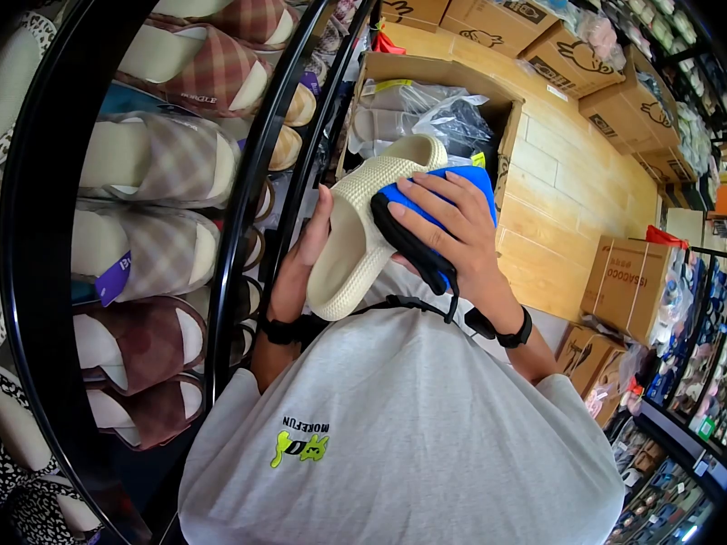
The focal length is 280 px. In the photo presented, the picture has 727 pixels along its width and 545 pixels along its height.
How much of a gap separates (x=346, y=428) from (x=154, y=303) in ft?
0.85

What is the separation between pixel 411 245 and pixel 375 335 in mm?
136

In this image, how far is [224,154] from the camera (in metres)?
0.27

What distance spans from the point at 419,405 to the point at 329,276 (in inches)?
7.17

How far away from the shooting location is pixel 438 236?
23.8cm

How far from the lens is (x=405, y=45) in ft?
4.88

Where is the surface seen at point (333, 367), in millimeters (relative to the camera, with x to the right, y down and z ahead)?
(-32, 103, 287)

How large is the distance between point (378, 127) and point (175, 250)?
24.68 inches

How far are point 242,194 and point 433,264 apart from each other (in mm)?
220

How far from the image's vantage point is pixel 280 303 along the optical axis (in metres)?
0.37

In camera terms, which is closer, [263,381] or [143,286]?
[143,286]

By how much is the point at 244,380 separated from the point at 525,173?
5.963ft

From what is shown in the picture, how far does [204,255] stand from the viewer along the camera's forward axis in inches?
11.48

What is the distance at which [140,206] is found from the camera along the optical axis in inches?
8.85

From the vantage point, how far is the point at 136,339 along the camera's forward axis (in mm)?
218

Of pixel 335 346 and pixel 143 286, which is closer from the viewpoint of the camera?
pixel 143 286

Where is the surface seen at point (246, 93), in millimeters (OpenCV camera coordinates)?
(-139, -215, 262)

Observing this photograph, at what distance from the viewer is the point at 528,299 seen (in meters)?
1.57

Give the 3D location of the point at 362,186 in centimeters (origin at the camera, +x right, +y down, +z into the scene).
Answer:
(0.0, -8.4, 26.3)

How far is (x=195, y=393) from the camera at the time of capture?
0.33 m

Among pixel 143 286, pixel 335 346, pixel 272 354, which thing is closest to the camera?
pixel 143 286

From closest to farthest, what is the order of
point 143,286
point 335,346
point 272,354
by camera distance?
point 143,286, point 335,346, point 272,354
